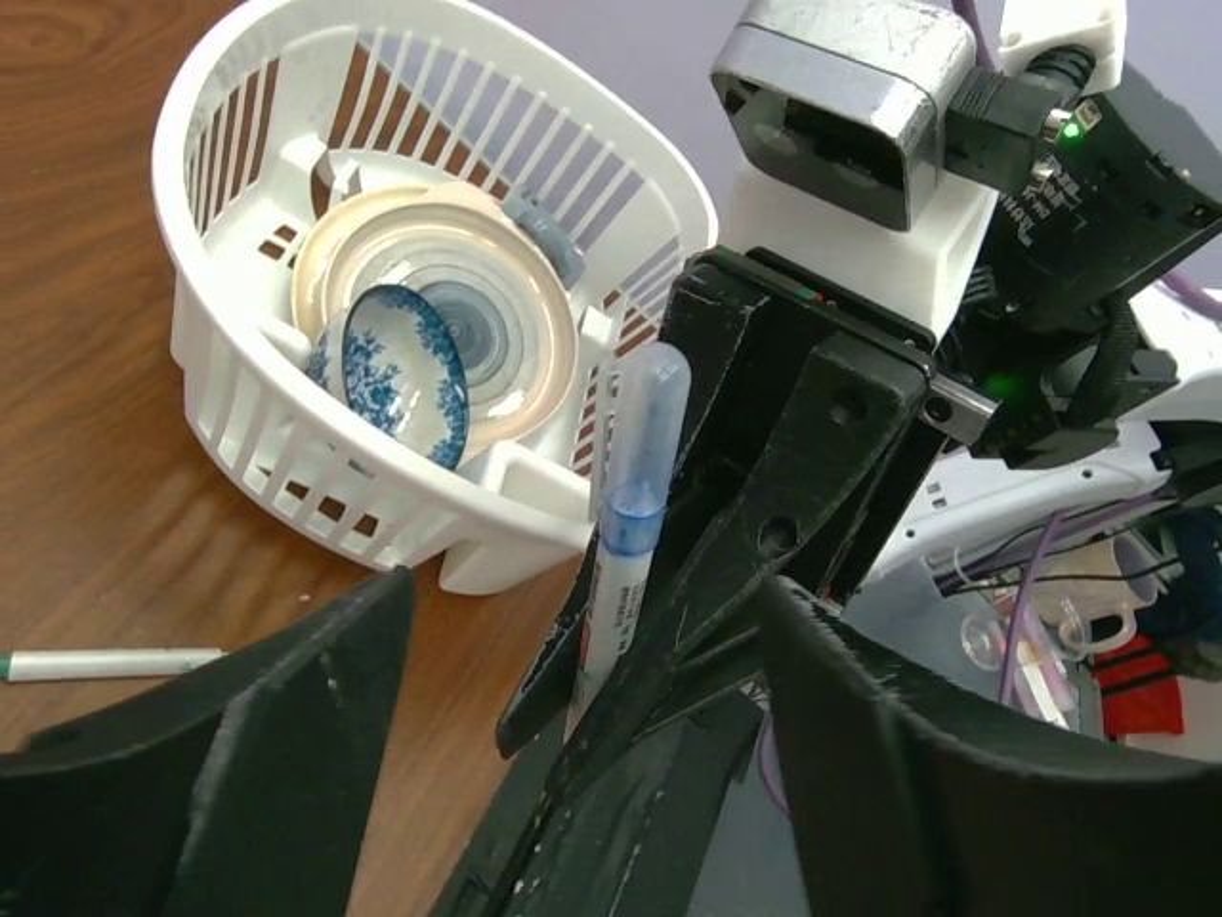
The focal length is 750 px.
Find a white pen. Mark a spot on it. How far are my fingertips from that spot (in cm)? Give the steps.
Where the fingertips would meet: at (581, 587), depth ≈ 14.8 cm
White pen: at (655, 373), depth ≈ 12.0 cm
Forward = object depth − fingertip depth = 12.0 − 14.8 = -2.8 cm
Right of the fingertips ≈ 1.3 cm
Down from the fingertips ≈ -3.9 cm
Distance = √(forward² + right² + down²) = √((-2.8)² + 1.3² + (-3.9)²) = 5.0 cm
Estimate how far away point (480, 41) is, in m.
0.547
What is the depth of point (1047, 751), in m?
0.064
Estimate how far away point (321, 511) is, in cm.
42.9
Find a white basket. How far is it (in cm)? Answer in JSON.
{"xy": [308, 100], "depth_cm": 50.1}
